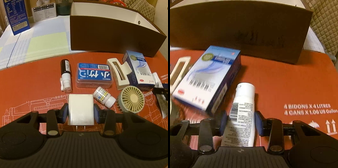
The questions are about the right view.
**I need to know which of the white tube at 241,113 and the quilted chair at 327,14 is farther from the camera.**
the quilted chair

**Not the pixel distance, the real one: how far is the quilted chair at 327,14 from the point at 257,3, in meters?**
0.614 meters

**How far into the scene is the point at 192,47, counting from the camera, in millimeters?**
261 millimeters

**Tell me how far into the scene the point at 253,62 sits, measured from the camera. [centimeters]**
24.2 centimeters

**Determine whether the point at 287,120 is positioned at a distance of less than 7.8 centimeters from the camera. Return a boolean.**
false

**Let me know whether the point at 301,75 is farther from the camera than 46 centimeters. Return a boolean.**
false

